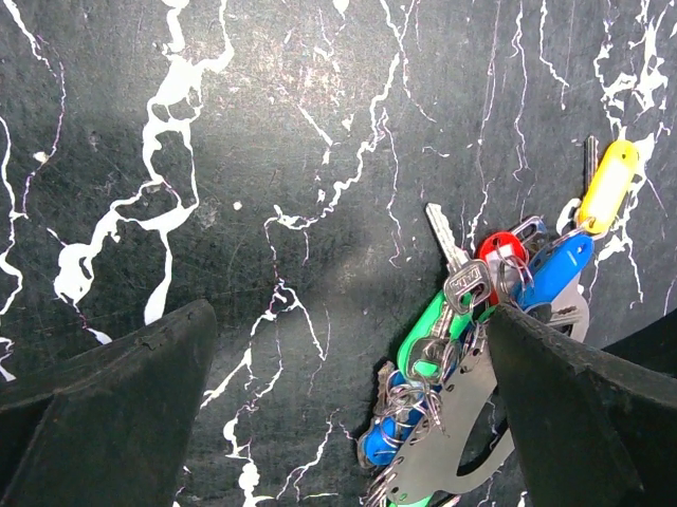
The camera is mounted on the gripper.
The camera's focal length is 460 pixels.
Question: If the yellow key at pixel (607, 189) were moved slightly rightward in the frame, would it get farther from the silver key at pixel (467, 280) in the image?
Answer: Yes

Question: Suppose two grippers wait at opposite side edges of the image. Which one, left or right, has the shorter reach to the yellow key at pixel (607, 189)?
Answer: Right

